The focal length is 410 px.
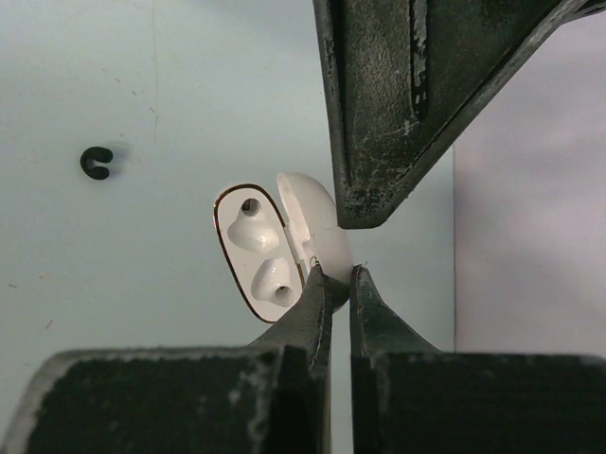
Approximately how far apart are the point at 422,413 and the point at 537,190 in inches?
19.85

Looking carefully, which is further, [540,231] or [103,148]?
[540,231]

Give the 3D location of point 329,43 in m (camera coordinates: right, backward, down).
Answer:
(0.007, -0.106, -0.048)

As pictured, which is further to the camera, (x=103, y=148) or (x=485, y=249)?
(x=485, y=249)

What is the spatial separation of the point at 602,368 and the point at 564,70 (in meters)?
0.522

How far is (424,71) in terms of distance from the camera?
10.6cm

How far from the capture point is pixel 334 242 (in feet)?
0.446

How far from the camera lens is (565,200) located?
425 millimetres

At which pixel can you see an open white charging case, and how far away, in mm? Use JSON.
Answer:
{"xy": [256, 256], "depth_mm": 148}

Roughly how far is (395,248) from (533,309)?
0.177 meters

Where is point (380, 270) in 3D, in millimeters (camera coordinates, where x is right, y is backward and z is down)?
(94, -488, 52)

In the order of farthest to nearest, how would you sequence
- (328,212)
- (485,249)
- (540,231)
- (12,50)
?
(485,249) → (540,231) → (12,50) → (328,212)

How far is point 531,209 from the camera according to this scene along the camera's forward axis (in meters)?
0.459

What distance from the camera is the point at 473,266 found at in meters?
0.527

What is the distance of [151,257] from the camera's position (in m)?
0.367

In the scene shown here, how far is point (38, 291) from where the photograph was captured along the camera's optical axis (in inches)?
12.92

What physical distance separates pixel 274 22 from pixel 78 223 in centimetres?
28.1

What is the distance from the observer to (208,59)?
1.328ft
